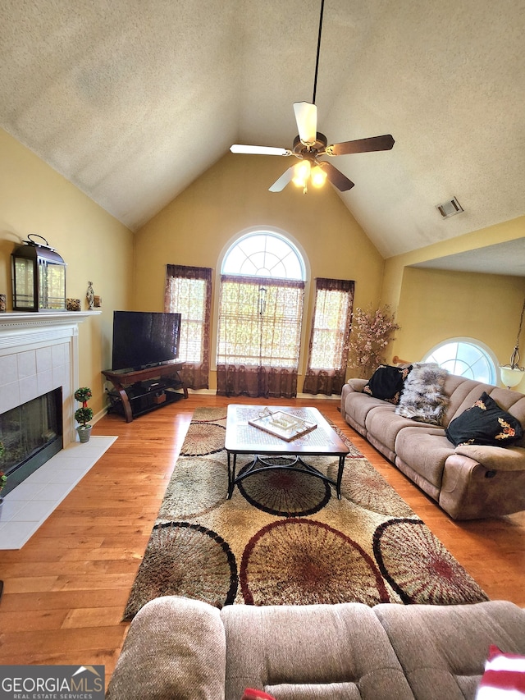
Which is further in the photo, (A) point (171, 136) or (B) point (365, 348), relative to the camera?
(B) point (365, 348)

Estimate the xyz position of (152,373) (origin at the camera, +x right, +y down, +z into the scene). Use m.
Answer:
(-1.51, 0.33, 3.80)

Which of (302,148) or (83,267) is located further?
(83,267)

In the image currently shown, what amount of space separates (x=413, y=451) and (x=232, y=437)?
1.63 meters

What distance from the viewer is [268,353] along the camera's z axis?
4.76 m

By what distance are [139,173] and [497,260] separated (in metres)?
4.57

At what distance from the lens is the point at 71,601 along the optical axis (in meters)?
1.41

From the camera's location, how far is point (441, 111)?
240cm

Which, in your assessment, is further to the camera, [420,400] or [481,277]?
[481,277]

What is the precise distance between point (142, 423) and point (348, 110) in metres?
4.39

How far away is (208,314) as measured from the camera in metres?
4.54

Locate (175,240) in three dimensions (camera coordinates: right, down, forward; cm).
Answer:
(-140, -174, 441)

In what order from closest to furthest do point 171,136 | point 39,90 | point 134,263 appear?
point 39,90 → point 171,136 → point 134,263

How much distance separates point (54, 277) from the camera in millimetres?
2420

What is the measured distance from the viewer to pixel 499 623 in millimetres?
979

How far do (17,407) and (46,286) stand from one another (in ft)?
3.33

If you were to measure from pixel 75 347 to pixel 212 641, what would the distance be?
2.91 m

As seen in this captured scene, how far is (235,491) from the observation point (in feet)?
7.53

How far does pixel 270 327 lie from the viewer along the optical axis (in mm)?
4672

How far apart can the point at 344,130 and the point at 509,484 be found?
4.00m

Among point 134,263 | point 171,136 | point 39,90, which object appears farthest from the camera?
point 134,263

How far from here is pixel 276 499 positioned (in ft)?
7.30

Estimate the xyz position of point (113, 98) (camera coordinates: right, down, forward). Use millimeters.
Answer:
(-1170, -1973, 2166)
